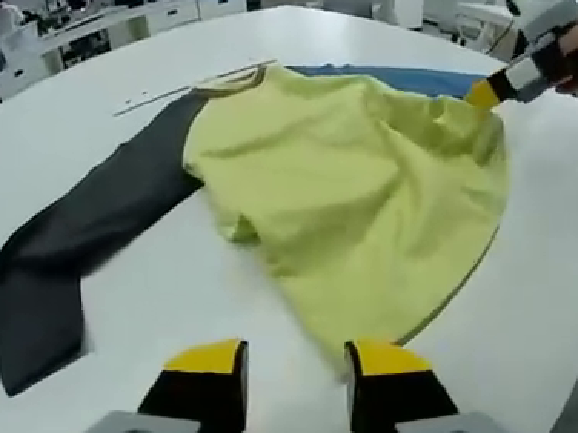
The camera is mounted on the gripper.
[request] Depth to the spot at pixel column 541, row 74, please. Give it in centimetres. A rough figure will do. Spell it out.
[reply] Twenty centimetres.
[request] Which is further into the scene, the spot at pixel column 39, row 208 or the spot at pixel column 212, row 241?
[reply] The spot at pixel column 39, row 208.
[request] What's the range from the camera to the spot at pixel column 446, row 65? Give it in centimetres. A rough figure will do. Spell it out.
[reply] Forty-nine centimetres.
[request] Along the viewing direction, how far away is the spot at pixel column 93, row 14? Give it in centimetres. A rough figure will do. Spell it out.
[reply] Three hundred fifty-six centimetres.
